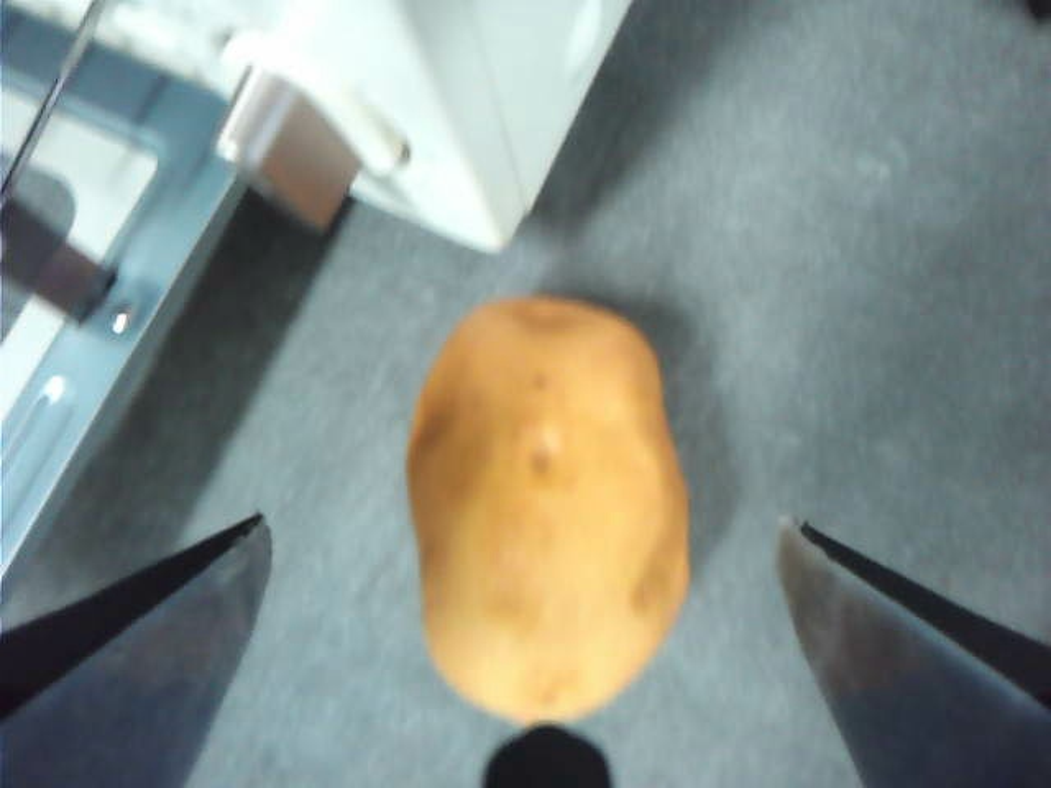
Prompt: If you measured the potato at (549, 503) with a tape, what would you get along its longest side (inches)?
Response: 4 inches

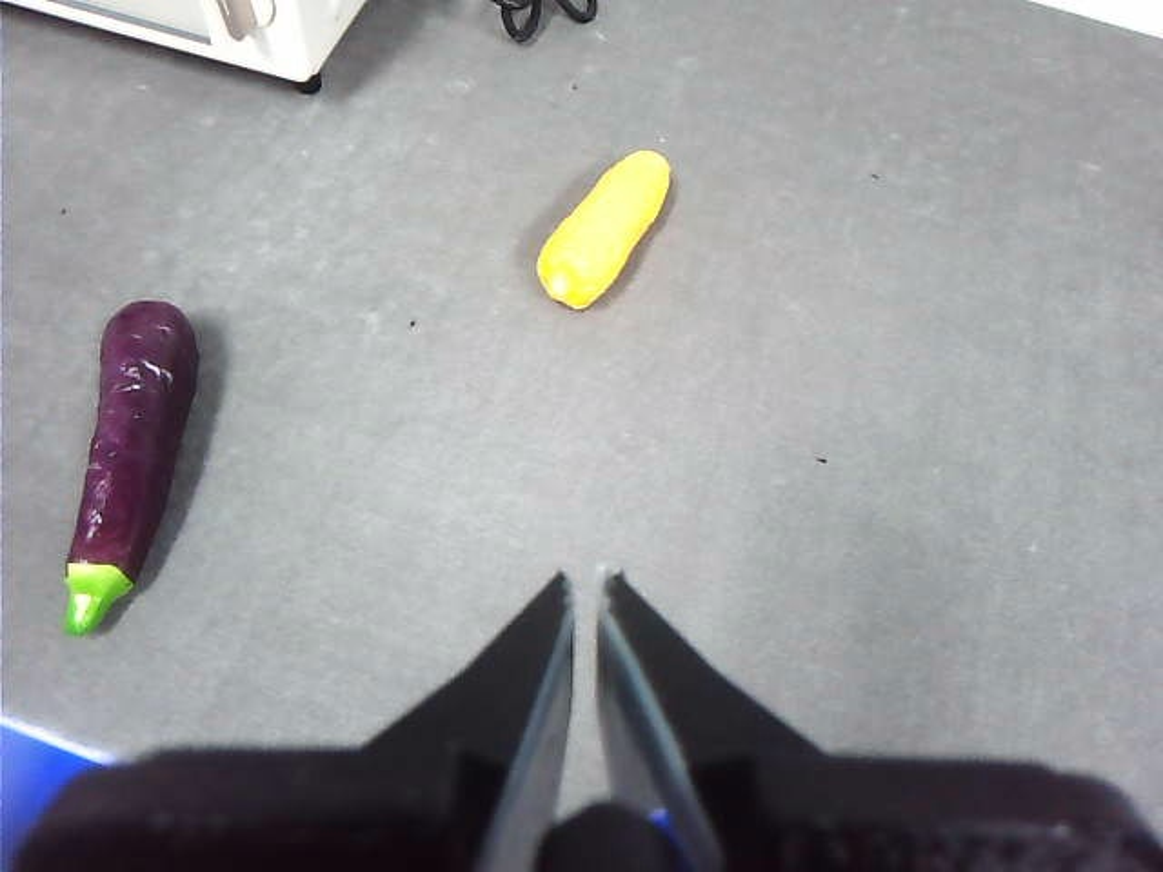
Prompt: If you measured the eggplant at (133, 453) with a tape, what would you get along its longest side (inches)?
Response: 6 inches

